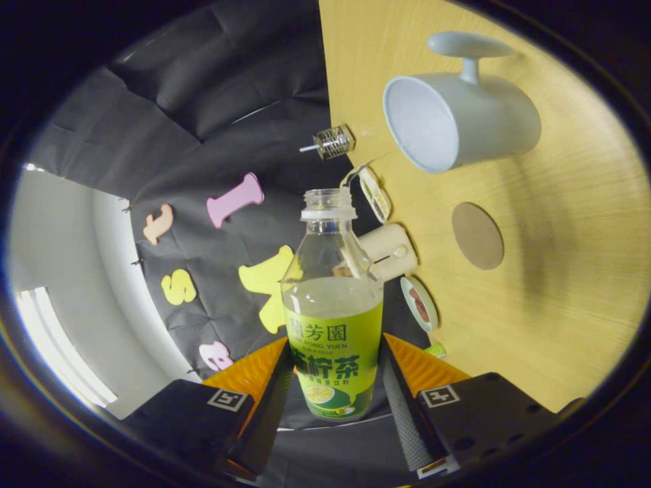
The cream cylinder at [390, 251] and the spot at pixel [325, 293]: which of them is farther from the lens? the cream cylinder at [390, 251]
What's the z-distance of the pale grey cup at [456, 118] from the camera (mm)? Roughly is fine. ~88 mm
closer to camera: the round brown coaster at [477, 235] or the spot at pixel [170, 358]? the round brown coaster at [477, 235]
What is the distance between the camera and the spot at pixel [319, 285] (mm)? Roughly is fine. ~111 mm
How far back from the lens is the spot at pixel [505, 213] (mm)? Roughly is fine. ~192 mm
So how far away from us is the spot at pixel [352, 166] in this picture (mm)? Roughly is fine. ~775 mm
What is the direct line distance between the pale grey cup at [456, 118] and the spot at pixel [325, 293] (mm)? Roughly is fine. ~138 mm
I want to know how far the spot at pixel [165, 324] is from the camera. Measure in mm. Roughly is fine. ~963 mm
